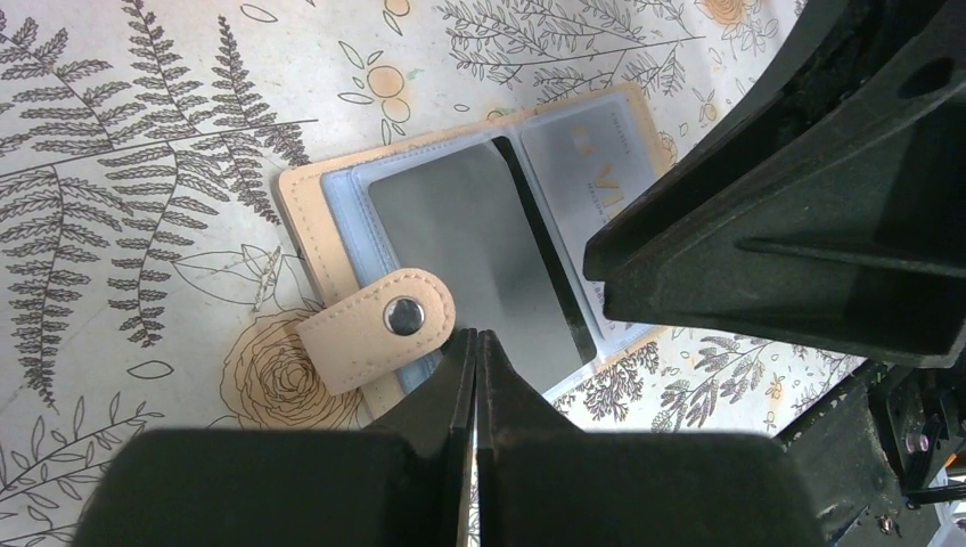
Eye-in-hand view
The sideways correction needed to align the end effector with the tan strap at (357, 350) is 3.2 cm to the left.
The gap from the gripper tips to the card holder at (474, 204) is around 4.8 cm.
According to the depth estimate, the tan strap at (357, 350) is 13.0 cm from the camera.
